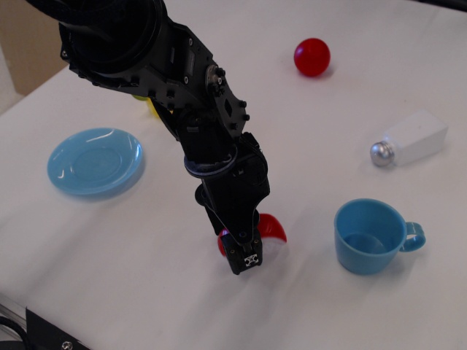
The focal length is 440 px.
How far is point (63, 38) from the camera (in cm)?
21.9
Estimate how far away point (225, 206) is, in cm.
33.7
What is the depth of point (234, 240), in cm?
33.4
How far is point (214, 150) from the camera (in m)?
0.298
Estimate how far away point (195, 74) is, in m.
0.250
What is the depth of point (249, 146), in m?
0.320
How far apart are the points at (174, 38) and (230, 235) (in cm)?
15.9
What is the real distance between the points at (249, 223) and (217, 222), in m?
0.081
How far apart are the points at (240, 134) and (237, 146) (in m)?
0.013
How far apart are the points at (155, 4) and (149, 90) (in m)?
0.057
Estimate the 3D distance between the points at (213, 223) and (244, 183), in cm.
8.4
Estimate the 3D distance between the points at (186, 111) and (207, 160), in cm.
3.7
